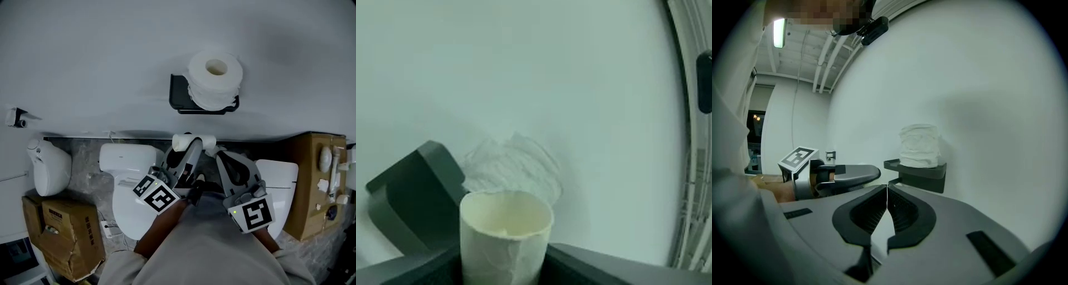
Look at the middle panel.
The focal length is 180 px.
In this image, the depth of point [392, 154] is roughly 18 cm.
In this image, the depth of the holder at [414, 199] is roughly 18 cm.
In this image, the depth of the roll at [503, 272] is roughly 6 cm.
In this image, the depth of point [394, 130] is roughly 18 cm.
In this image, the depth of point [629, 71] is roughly 56 cm.
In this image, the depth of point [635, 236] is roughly 71 cm.
